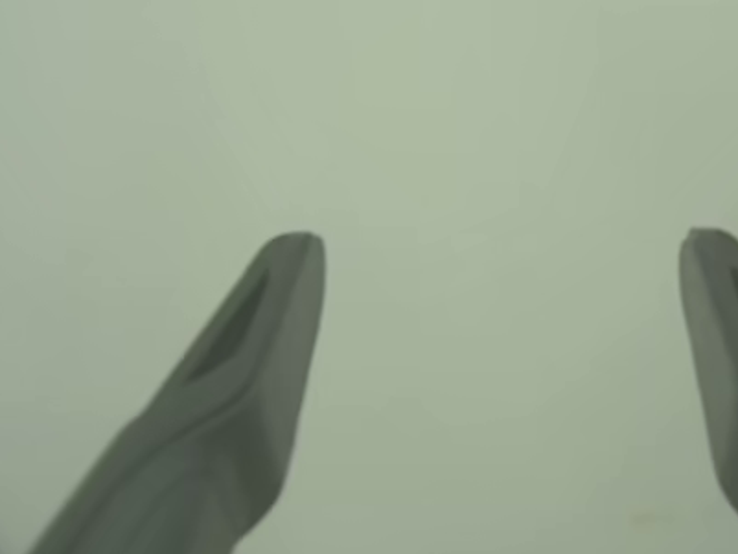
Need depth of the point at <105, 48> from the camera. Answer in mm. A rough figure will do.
Roughly 664 millimeters.
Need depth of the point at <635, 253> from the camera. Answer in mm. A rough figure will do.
Roughly 560 millimeters.
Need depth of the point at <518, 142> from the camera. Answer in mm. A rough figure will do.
Roughly 564 millimeters.
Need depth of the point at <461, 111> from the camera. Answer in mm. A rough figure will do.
Roughly 573 millimeters.
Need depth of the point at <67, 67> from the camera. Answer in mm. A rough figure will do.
Roughly 683 millimeters.
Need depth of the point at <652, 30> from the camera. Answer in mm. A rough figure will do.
Roughly 503 millimeters.
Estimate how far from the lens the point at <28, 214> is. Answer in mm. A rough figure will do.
Roughly 752 millimeters.
